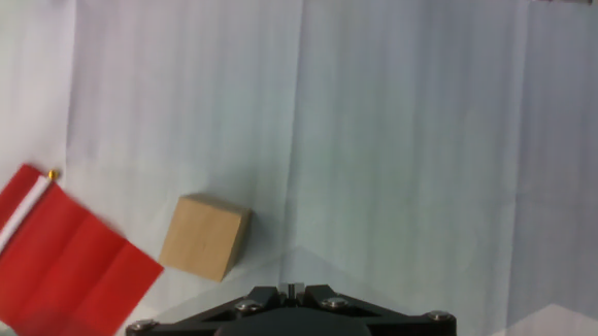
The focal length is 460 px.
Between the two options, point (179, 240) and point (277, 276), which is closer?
point (179, 240)

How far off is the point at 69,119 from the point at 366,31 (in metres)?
0.303

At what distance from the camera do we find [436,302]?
46.0 cm

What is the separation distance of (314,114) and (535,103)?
8.47 inches

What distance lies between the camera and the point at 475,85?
456mm

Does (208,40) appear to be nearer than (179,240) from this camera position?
No

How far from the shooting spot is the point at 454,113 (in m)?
0.456

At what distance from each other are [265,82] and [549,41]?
10.99 inches

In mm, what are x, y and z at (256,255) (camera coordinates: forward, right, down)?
(460, -42, 86)

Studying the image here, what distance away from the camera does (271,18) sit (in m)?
0.455

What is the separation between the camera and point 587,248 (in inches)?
18.02

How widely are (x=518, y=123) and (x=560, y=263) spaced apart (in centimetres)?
14.3

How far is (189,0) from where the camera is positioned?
45.5 centimetres

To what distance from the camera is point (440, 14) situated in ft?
1.492

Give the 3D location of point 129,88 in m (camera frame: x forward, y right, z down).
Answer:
(0.457, -0.166, -0.078)

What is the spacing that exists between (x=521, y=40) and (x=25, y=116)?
489 mm

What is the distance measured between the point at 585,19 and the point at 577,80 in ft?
0.199

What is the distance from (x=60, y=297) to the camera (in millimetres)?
460

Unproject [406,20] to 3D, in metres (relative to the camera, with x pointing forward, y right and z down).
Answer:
(0.455, 0.105, -0.145)

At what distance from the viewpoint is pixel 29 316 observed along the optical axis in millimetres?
460

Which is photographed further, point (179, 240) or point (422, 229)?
point (422, 229)
